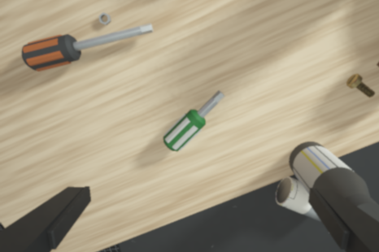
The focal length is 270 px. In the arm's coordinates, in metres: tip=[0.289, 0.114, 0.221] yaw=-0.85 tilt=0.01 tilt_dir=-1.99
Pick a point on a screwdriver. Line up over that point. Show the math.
Screwdriver: pixel (189, 124)
Spot straight below the gripper: (201, 111)
Error right in the picture ≈ -0.011 m
Error up in the picture ≈ -0.013 m
Picture right, in the arm's axes = (cos(yaw), sin(yaw)) = (cos(-0.85), sin(-0.85)) = (0.660, -0.751)
Picture up, in the arm's axes = (-sin(yaw), cos(yaw)) = (0.751, 0.660)
Move = error right * picture right + error up * picture up = -0.011 * (0.660, -0.751) + (-0.013) * (0.751, 0.660) = (-0.017, 0.000) m
New position = tip + move = (0.289, 0.114) + (-0.017, 0.000) = (0.272, 0.114) m
Length of the move = sqrt((-0.017)^2 + 0.000^2) = 0.017 m
Already lined up (within 0.02 m)? 0.017 < 0.02, so yes
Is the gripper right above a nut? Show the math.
Nut: pixel (101, 19)
Spot straight below the gripper: (201, 111)
Error right in the picture ≈ -0.097 m
Error up in the picture ≈ 0.087 m
Picture right, in the arm's axes = (cos(yaw), sin(yaw)) = (cos(-0.85), sin(-0.85)) = (0.660, -0.751)
Picture up, in the arm's axes = (-sin(yaw), cos(yaw)) = (0.751, 0.660)
Move = error right * picture right + error up * picture up = -0.097 * (0.660, -0.751) + 0.087 * (0.751, 0.660) = (0.001, 0.130) m
New position = tip + move = (0.289, 0.114) + (0.001, 0.130) = (0.290, 0.244) m
Length of the move = sqrt(0.001^2 + 0.130^2) = 0.130 m
Lined up (within 0.02 m)? 0.130 >= 0.02, so no
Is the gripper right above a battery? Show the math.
Battery: pixel (294, 197)
Spot straight below the gripper: (201, 111)
Error right in the picture ≈ 0.100 m
Error up in the picture ≈ -0.088 m
Picture right, in the arm's axes = (cos(yaw), sin(yaw)) = (cos(-0.85), sin(-0.85)) = (0.660, -0.751)
Picture up, in the arm's axes = (-sin(yaw), cos(yaw)) = (0.751, 0.660)
Move = error right * picture right + error up * picture up = 0.100 * (0.660, -0.751) + (-0.088) * (0.751, 0.660) = (0.000, -0.133) m
New position = tip + move = (0.289, 0.114) + (0.000, -0.133) = (0.289, -0.019) m
Length of the move = sqrt(0.000^2 + (-0.133)^2) = 0.133 m
Lined up (within 0.02 m)? 0.133 >= 0.02, so no
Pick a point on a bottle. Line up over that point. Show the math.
Bottle: pixel (333, 176)
Spot straight below the gripper: (201, 111)
Error right in the picture ≈ 0.112 m
Error up in the picture ≈ -0.040 m
Picture right, in the arm's axes = (cos(yaw), sin(yaw)) = (cos(-0.85), sin(-0.85)) = (0.660, -0.751)
Picture up, in the arm's axes = (-sin(yaw), cos(yaw)) = (0.751, 0.660)
Move = error right * picture right + error up * picture up = 0.112 * (0.660, -0.751) + (-0.040) * (0.751, 0.660) = (0.044, -0.111) m
New position = tip + move = (0.289, 0.114) + (0.044, -0.111) = (0.333, 0.003) m
Length of the move = sqrt(0.044^2 + (-0.111)^2) = 0.119 m
Already lined up (within 0.02 m)? 0.119 >= 0.02, so no
